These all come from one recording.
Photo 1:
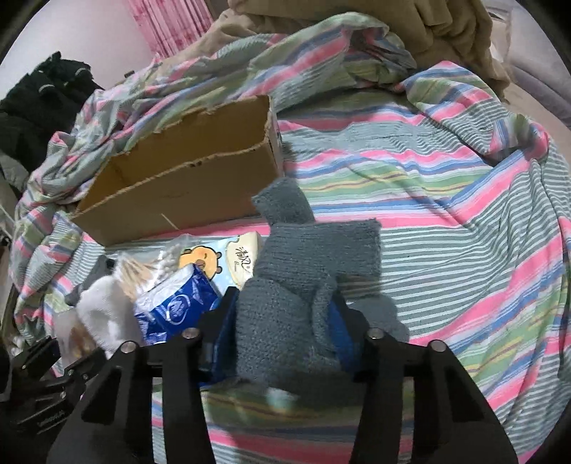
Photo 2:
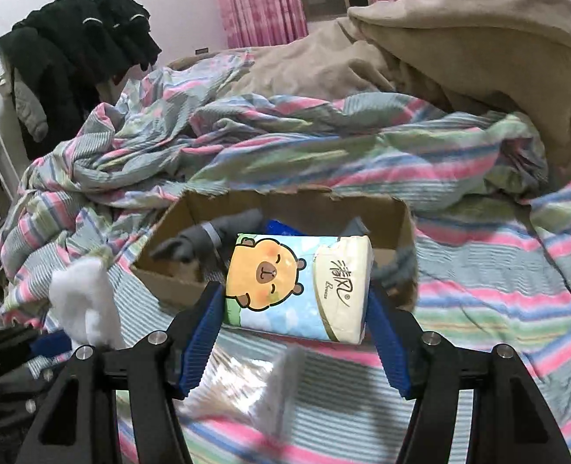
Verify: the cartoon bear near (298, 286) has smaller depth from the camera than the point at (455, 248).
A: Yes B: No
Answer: A
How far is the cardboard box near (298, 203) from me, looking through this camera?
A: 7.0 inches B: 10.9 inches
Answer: B
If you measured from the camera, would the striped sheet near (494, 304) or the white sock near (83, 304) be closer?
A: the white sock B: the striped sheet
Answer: A
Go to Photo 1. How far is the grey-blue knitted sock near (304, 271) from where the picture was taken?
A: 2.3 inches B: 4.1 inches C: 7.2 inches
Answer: B
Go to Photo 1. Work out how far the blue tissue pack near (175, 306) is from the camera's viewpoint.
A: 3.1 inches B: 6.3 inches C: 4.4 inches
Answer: C
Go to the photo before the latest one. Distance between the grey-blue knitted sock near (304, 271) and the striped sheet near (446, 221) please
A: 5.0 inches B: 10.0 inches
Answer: A
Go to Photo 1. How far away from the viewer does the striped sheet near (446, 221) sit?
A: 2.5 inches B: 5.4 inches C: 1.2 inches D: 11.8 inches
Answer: B
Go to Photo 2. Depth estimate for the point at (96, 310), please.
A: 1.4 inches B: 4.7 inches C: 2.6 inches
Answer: B
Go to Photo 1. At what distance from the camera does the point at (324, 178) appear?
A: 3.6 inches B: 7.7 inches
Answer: B
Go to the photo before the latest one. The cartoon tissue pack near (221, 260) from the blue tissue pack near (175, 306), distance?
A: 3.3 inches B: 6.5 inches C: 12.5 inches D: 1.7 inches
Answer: D
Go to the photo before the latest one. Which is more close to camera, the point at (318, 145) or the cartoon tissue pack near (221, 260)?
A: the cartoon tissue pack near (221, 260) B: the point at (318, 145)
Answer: A
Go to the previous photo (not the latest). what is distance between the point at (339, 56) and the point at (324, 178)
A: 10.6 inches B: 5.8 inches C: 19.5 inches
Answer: B
